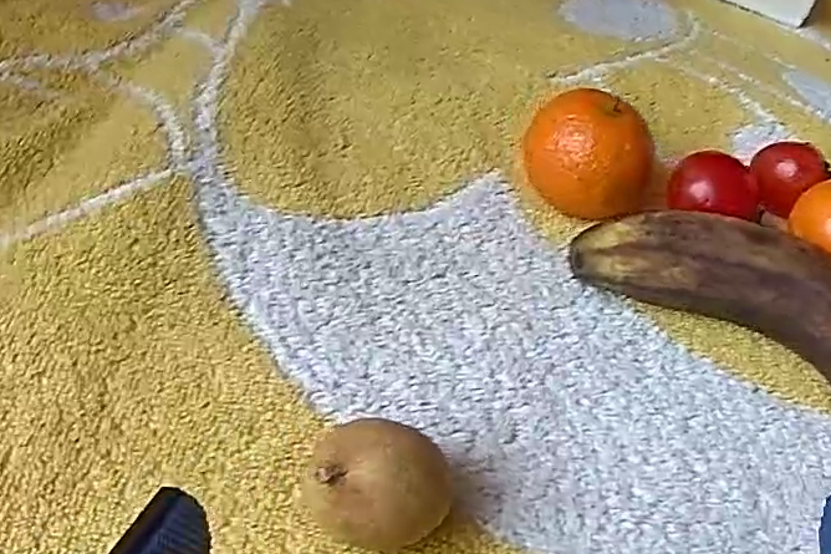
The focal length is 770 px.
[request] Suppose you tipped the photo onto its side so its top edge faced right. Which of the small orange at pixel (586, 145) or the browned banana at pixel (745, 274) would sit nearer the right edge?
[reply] The small orange
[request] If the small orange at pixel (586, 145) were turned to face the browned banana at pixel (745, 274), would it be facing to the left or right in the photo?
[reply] Right
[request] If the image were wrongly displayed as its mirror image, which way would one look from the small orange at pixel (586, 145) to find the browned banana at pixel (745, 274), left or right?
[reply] Left
